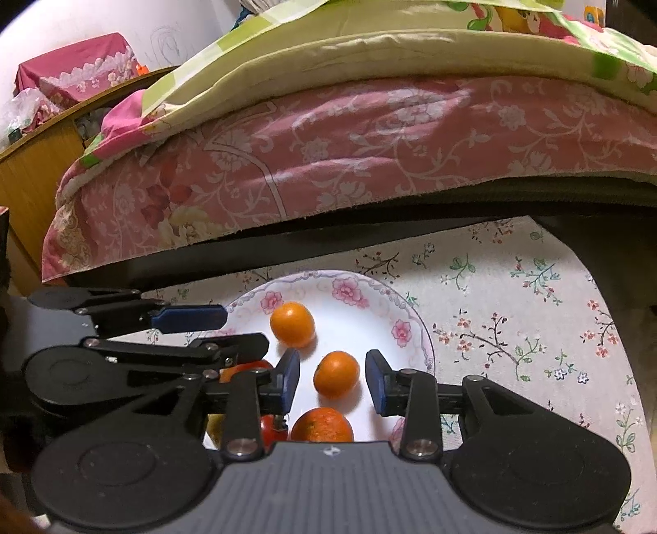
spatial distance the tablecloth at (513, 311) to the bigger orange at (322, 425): 162 mm.
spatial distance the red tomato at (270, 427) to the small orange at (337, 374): 51 mm.
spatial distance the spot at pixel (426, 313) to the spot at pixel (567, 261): 143 mm.
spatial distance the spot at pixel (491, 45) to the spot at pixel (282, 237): 249 mm.
